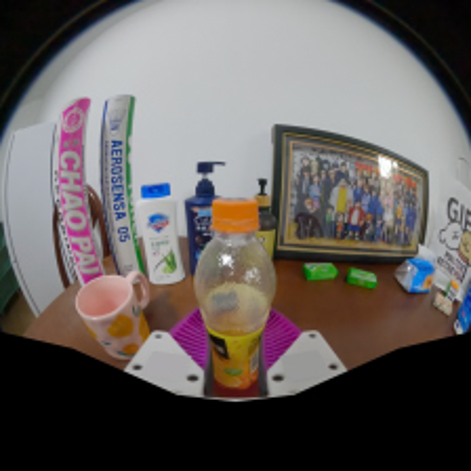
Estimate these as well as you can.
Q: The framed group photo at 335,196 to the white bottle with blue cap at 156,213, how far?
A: ~43.0 cm
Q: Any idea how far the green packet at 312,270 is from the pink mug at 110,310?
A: ~41.3 cm
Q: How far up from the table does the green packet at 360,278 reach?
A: ~2.4 cm
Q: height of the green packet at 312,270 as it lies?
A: ~2.8 cm
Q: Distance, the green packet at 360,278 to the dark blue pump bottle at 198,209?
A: ~39.4 cm
